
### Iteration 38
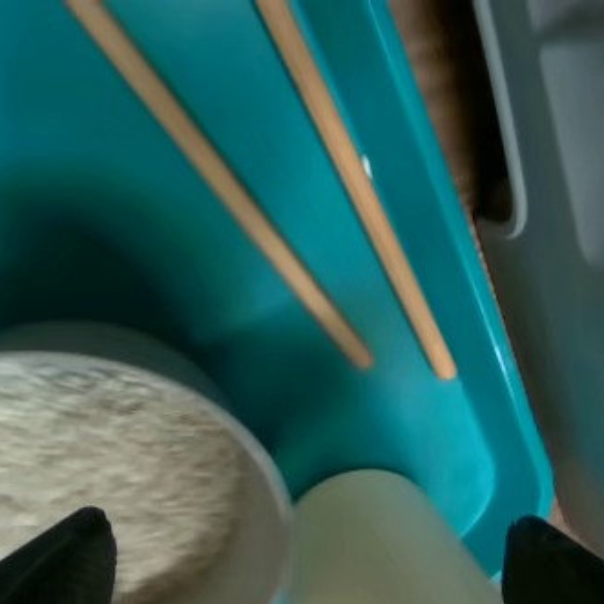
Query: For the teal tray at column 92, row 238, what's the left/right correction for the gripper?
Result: The left/right gap between the gripper fingers and the teal tray at column 92, row 238 measures 6.0 centimeters to the left.

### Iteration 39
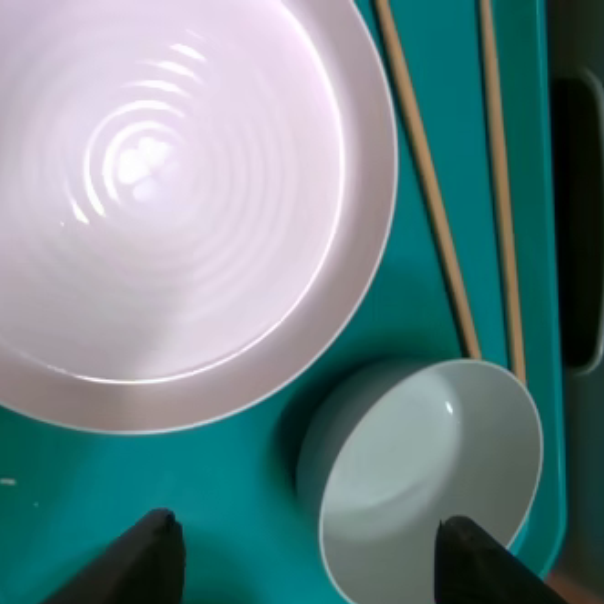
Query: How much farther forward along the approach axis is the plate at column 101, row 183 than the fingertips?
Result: The along-axis distance from the fingertips to the plate at column 101, row 183 works out to 13.8 centimeters.
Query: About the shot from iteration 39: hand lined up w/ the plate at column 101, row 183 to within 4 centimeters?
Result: no

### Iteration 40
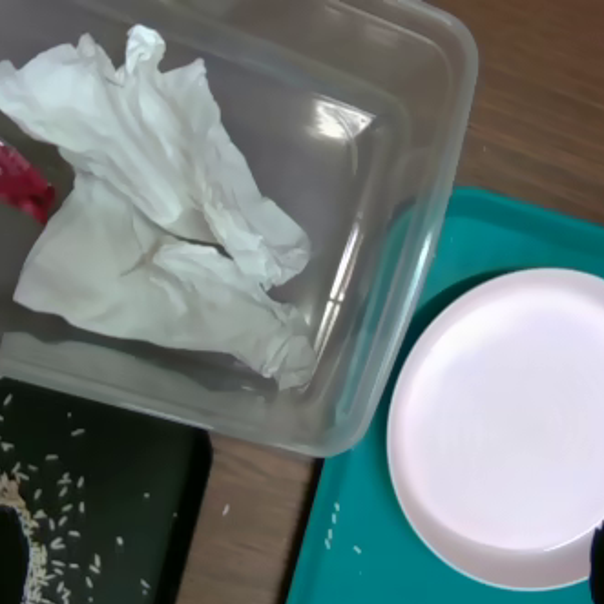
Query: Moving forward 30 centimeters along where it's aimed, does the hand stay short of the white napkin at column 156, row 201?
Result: no
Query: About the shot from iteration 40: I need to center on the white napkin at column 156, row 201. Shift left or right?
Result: To reach the white napkin at column 156, row 201, the hand has to go left.
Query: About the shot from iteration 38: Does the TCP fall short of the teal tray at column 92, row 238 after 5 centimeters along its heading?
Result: yes
